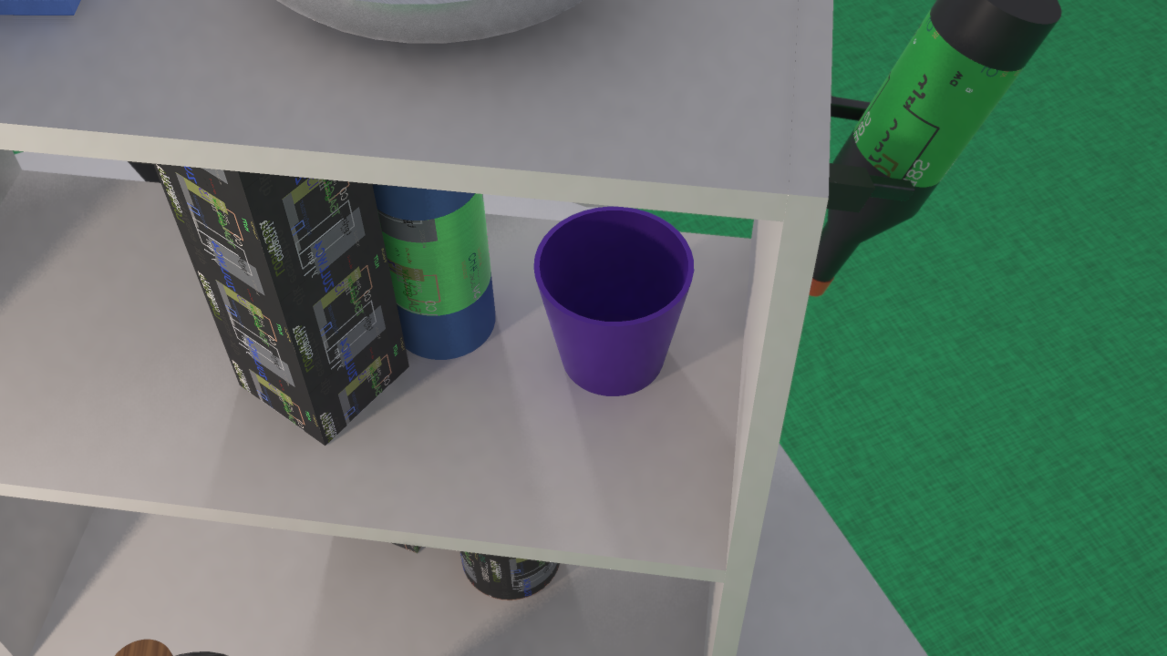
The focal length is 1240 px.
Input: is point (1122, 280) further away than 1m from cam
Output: yes
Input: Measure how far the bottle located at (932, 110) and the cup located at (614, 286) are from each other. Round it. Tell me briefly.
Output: Between the bottle located at (932, 110) and the cup located at (614, 286), the distance is 0.31m.
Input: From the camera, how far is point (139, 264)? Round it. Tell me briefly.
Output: Point (139, 264) is at a depth of 0.76m.
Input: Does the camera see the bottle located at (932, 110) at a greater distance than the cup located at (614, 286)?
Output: yes
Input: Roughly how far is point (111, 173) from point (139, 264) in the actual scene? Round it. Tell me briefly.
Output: The real-world distance between point (111, 173) and point (139, 264) is approximately 0.50m.
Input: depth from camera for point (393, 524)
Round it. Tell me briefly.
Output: In this image, the depth of point (393, 524) is roughly 0.64m.
